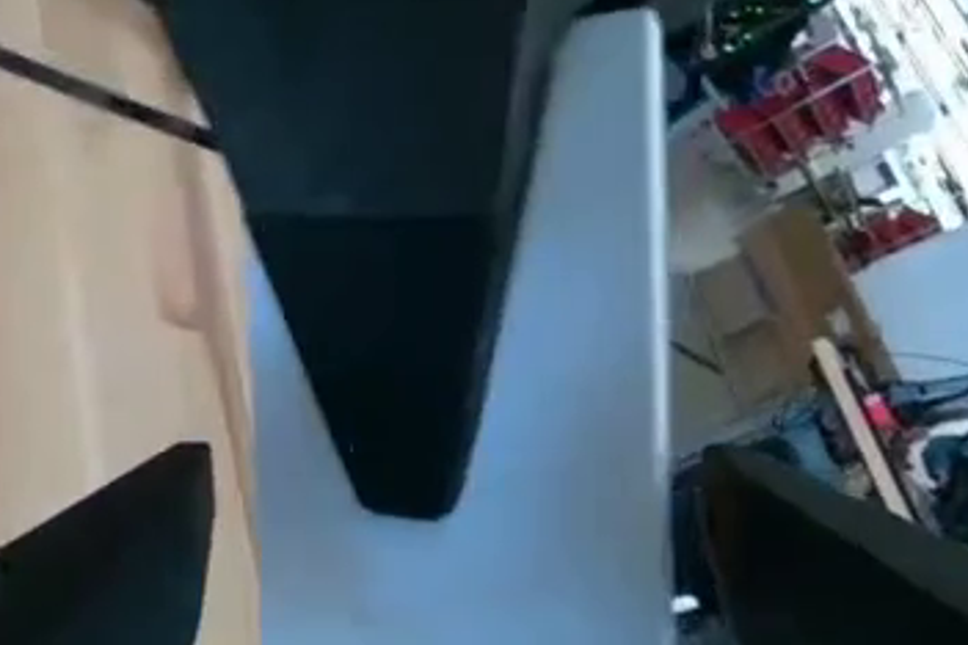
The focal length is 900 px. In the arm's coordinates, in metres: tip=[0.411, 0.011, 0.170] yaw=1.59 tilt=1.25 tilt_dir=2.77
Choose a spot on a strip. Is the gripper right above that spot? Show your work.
Strip: pixel (602, 249)
Spot straight below the gripper: (476, 484)
Error right in the picture ≈ -0.012 m (as if seen from straight overhead; perspective puts the point's pixel right of the landing spot)
Error up in the picture ≈ 0.012 m
Picture right, in the arm's axes = (cos(yaw), sin(yaw)) = (cos(1.59), sin(1.59)) = (-0.019, 1.000)
Picture up, in the arm's axes = (-sin(yaw), cos(yaw)) = (-1.000, -0.019)
Move = error right * picture right + error up * picture up = -0.012 * (-0.019, 1.000) + 0.012 * (-1.000, -0.019) = (-0.012, -0.012) m
Target = tip + move = (0.411, 0.011) + (-0.012, -0.012) = (0.399, -0.001) m
Length of the move = sqrt((-0.012)^2 + (-0.012)^2) = 0.017 m
Lined up (within 0.02 m)? 0.017 < 0.02, so yes
